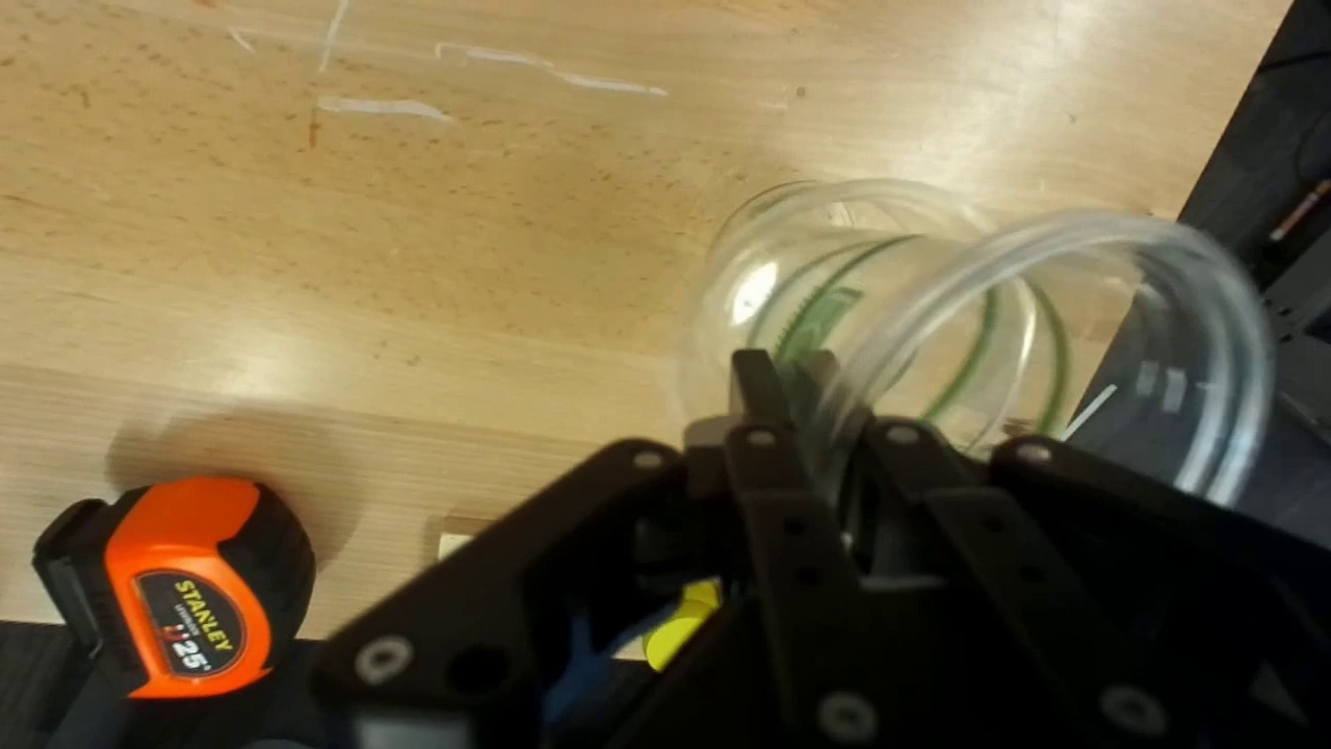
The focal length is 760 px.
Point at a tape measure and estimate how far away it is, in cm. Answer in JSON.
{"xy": [178, 565], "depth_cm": 25.8}
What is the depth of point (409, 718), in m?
0.077
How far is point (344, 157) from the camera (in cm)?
26.1
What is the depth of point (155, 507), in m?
0.267
